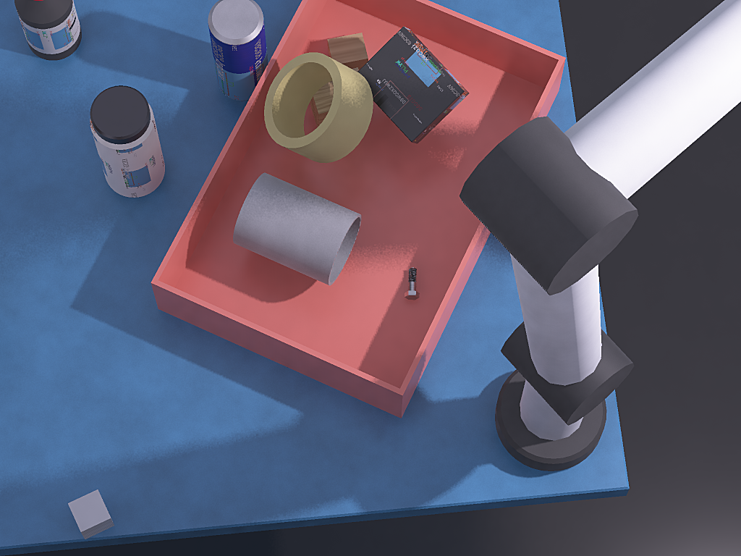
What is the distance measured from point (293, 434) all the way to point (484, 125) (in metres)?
0.371

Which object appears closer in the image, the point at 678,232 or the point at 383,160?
the point at 383,160

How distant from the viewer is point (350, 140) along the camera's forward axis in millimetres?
1988

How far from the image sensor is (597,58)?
2869mm

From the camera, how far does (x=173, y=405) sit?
78.59 inches

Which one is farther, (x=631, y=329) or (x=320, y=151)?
(x=631, y=329)

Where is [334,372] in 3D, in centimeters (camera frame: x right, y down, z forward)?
(-3.3, 8.8, 195.4)

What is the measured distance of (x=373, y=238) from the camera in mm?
2052

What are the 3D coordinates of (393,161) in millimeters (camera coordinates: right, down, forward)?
(23, -116, 2081)

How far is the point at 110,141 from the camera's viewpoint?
76.52 inches

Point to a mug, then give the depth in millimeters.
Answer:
(297, 229), 1952 millimeters

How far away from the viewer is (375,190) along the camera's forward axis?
6.791 feet

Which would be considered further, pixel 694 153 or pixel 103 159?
pixel 694 153

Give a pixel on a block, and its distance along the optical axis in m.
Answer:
(349, 50), 2.099 m

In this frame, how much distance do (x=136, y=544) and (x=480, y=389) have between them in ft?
2.566

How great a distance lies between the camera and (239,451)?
6.500 ft

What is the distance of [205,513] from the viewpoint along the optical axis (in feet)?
6.432

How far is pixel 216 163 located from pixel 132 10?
0.236m

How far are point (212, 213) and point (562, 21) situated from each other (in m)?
0.979
